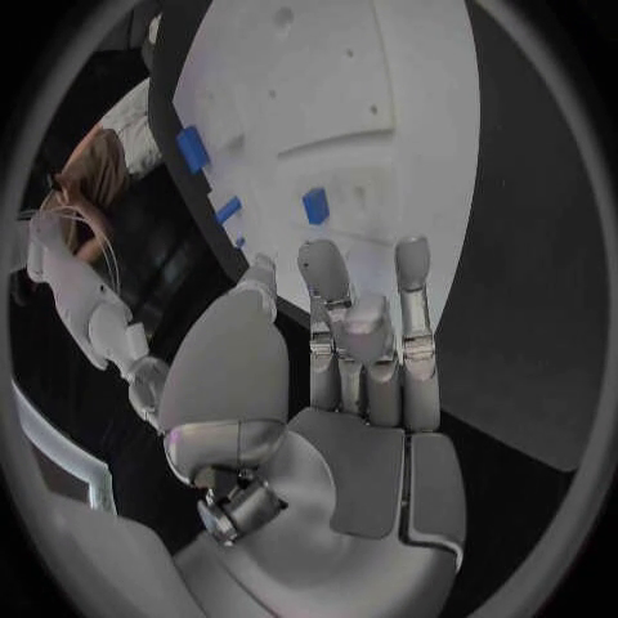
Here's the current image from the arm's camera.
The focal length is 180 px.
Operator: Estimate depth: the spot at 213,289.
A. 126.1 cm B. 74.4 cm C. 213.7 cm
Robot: A
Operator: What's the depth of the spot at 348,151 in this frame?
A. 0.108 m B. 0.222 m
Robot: A
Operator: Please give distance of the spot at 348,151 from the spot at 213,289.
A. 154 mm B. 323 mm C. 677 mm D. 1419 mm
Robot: D
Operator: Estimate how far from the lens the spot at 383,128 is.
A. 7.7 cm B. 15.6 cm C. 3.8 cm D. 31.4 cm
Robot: A
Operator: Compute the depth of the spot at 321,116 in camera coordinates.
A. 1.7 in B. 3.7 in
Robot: B
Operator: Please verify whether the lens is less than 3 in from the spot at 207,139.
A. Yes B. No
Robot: B
